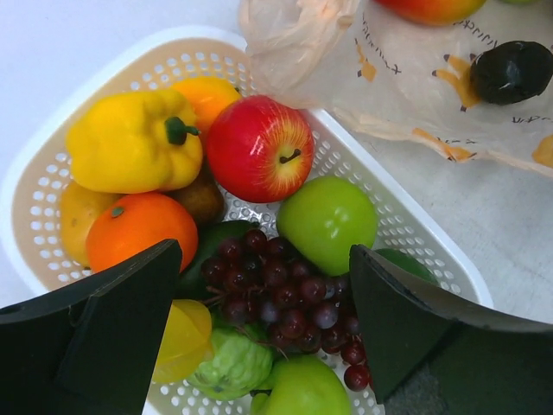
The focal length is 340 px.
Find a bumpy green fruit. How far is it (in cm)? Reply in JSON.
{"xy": [230, 363], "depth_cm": 24.8}
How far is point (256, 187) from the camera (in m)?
0.24
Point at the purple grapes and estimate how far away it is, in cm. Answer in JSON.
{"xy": [276, 277], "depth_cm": 25.1}
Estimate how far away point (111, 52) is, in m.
0.34
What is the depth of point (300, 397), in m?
0.25
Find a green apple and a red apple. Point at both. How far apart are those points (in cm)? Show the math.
Green apple: at (327, 220), depth ≈ 25.0 cm
Red apple: at (259, 147), depth ≈ 22.5 cm
Gap in the image plane ≈ 6.9 cm
Depth gap = 25.0 - 22.5 = 2.5 cm
Distance = √(gap in the image plane² + depth gap²) = √(6.9² + 2.5²) = 7.3 cm
